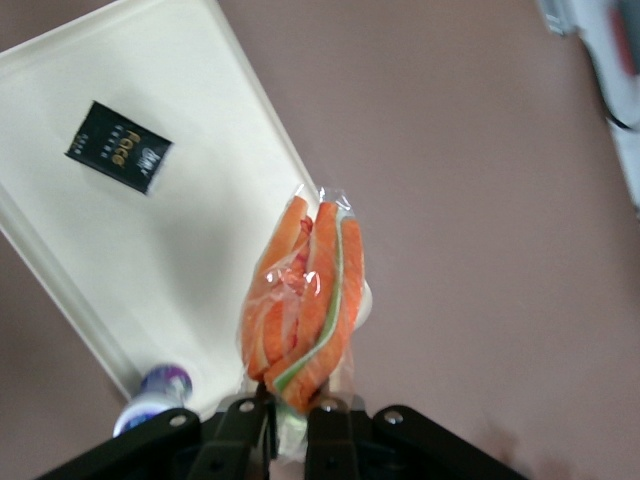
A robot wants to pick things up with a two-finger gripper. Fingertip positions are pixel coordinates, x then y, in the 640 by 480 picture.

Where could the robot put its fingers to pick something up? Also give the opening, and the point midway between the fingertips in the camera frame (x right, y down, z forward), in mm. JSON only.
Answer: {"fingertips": [[108, 187], [146, 115]], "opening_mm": 76, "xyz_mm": [-184, -83, 358]}

